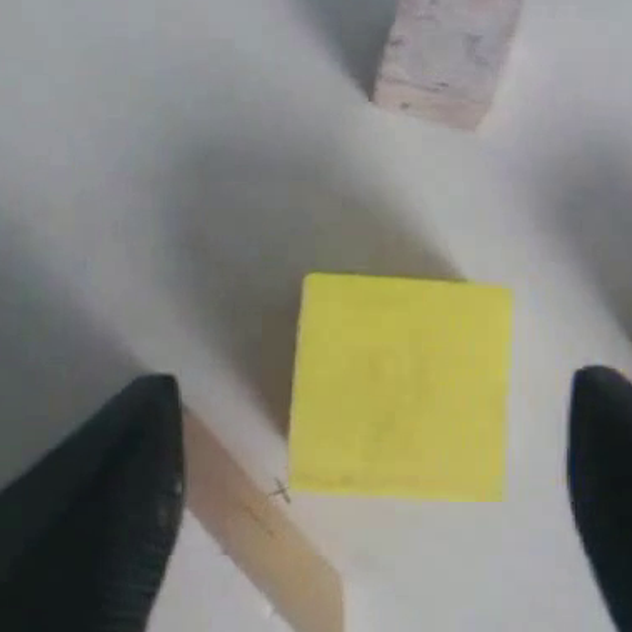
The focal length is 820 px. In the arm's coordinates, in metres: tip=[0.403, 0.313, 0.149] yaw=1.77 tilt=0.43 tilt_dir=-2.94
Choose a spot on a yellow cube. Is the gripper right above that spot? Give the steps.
Yellow cube: at (404, 359)
Where the gripper would land: (363, 350)
Offset right in the image ≈ 0.011 m
Offset up in the image ≈ -0.001 m
Image right, in the arm's axes = (cos(yaw), sin(yaw)) = (cos(1.77), sin(1.77)) = (-0.198, 0.980)
Image up, in the arm's axes = (-sin(yaw), cos(yaw)) = (-0.980, -0.198)
Move = offset right × image right + offset up × image up = 0.011 × (-0.198, 0.980) + (-0.001) × (-0.980, -0.198) = (-0.001, 0.011) m
New position = tip + move = (0.403, 0.313) + (-0.001, 0.011) = (0.402, 0.324) m
Length of the move = √((-0.001)² + 0.011²) = 0.011 m
Lined up (within 0.02 m)? 0.011 < 0.02, so yes
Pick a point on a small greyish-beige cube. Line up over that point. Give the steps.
Small greyish-beige cube: at (452, 34)
Where the gripper would land: (363, 350)
Offset right in the image ≈ 0.027 m
Offset up in the image ≈ 0.100 m
Image right, in the arm's axes = (cos(yaw), sin(yaw)) = (cos(1.77), sin(1.77)) = (-0.198, 0.980)
Image up, in the arm's axes = (-sin(yaw), cos(yaw)) = (-0.980, -0.198)
Move = offset right × image right + offset up × image up = 0.027 × (-0.198, 0.980) + 0.100 × (-0.980, -0.198) = (-0.103, 0.007) m
New position = tip + move = (0.403, 0.313) + (-0.103, 0.007) = (0.300, 0.320) m
Length of the move = √((-0.103)² + 0.007²) = 0.103 m
Lined up before moving (within 0.02 m)? 0.103 ≥ 0.02, so no
